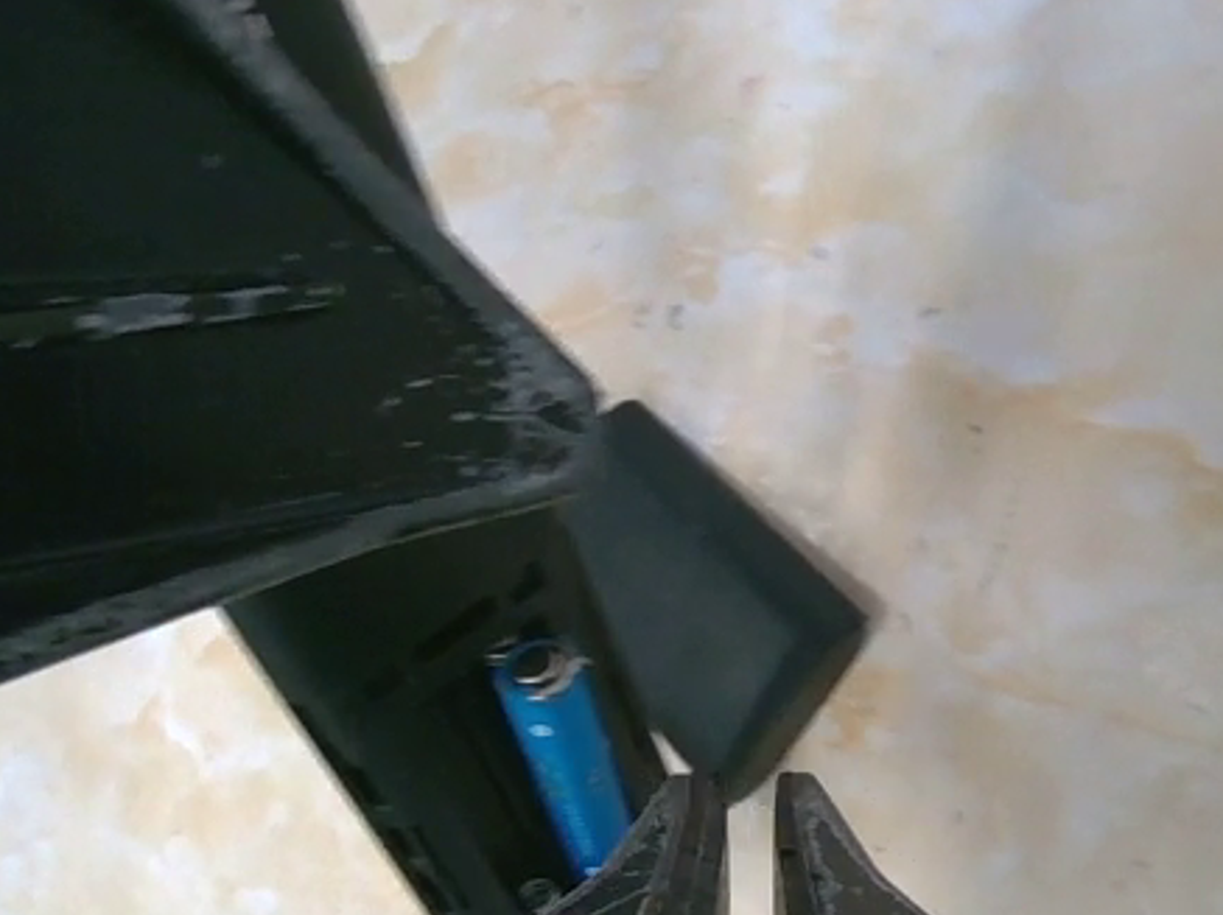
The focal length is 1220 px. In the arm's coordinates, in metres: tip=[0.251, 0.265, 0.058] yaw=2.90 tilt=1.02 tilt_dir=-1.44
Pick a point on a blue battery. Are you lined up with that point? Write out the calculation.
Blue battery: at (541, 672)
Spot straight below the gripper: (897, 775)
Offset right in the picture ≈ -0.021 m
Offset up in the picture ≈ 0.015 m
Picture right, in the arm's axes = (cos(yaw), sin(yaw)) = (cos(2.90), sin(2.90)) = (-0.971, 0.239)
Picture up, in the arm's axes = (-sin(yaw), cos(yaw)) = (-0.239, -0.971)
Move = offset right · picture right + offset up · picture up = -0.021 · (-0.971, 0.239) + 0.015 · (-0.239, -0.971) = (0.017, -0.020) m
Goal = tip + move = (0.251, 0.265) + (0.017, -0.020) = (0.268, 0.245) m
Length of the move = √(0.017² + (-0.020)²) = 0.026 m
Lined up (within 0.02 m)? 0.026 ≥ 0.02, so no
